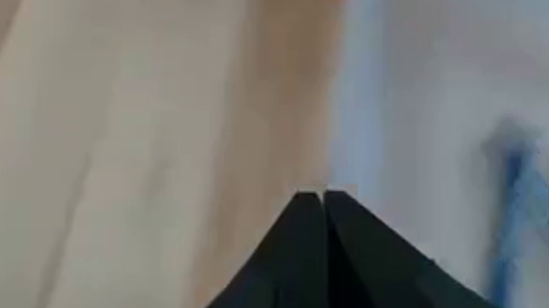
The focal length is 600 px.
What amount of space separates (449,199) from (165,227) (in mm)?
107

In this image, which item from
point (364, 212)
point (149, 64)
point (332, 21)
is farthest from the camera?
point (332, 21)

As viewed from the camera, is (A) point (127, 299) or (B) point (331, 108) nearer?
(A) point (127, 299)

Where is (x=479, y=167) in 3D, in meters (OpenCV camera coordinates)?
(0.080, 0.005, 0.241)

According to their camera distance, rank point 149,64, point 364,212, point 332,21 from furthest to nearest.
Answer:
point 332,21 → point 149,64 → point 364,212

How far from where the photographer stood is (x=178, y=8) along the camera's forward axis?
0.245 m

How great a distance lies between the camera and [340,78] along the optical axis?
0.806 feet

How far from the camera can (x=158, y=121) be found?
0.740 ft

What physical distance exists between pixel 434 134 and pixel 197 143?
0.310ft

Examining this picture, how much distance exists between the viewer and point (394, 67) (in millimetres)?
252

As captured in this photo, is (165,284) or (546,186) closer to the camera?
(165,284)

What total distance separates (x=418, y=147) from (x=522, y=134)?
4.6 cm

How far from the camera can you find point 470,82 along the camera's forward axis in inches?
10.04

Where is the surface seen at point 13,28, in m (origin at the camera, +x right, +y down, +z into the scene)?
(-0.102, -0.049, 0.229)

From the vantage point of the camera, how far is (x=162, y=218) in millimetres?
213

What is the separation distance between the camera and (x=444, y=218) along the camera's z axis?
9.08 inches

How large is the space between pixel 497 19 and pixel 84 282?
0.674 ft

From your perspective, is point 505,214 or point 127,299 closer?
point 127,299

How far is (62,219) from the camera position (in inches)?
8.12

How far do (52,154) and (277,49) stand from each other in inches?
3.83

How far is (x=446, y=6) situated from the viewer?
0.880 ft

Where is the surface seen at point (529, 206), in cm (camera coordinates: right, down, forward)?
(9.8, 2.0, 23.8)

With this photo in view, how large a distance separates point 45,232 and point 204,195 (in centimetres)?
5.6
